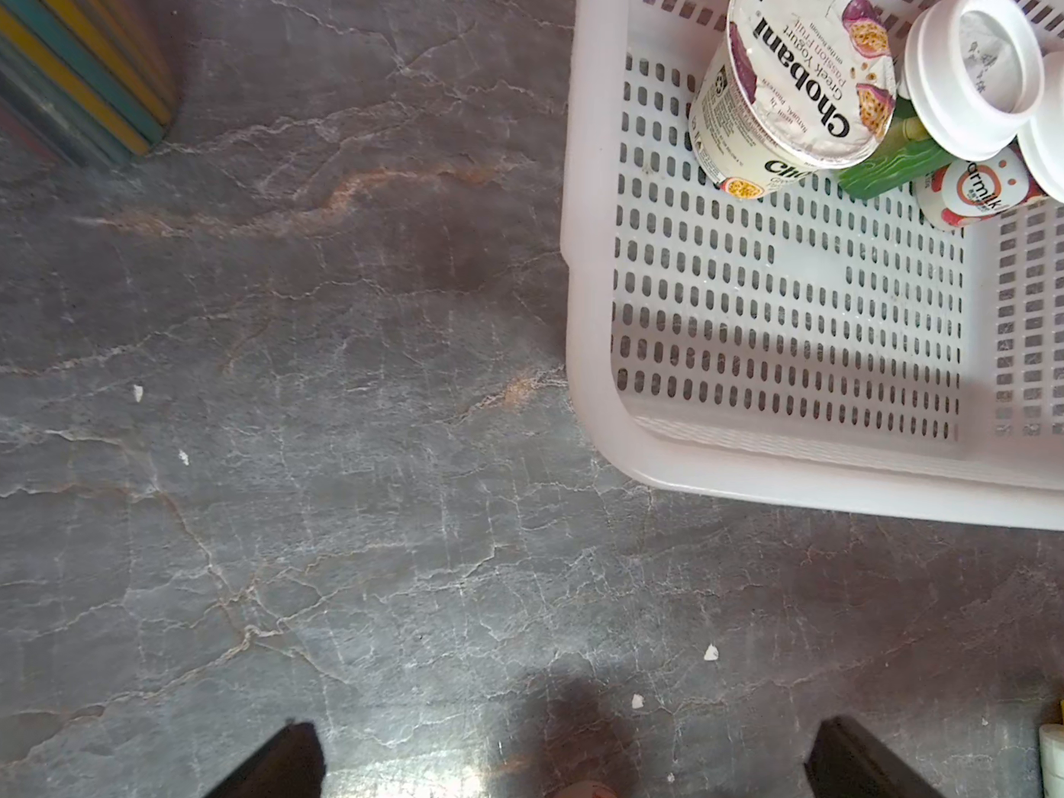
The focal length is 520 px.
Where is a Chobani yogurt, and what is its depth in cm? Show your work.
Location: (794, 100)
Endpoints: (695, 99), (893, 99)
Apparent size = 893 − 695 = 198 px
Actual size ≈ 9.4 cm
Depth = focal length × actual size ÷ apparent size = 520 × 9.4 ÷ 198 = 24.7 cm
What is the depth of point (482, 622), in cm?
24.5
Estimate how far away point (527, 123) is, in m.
0.261
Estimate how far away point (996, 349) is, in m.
0.334
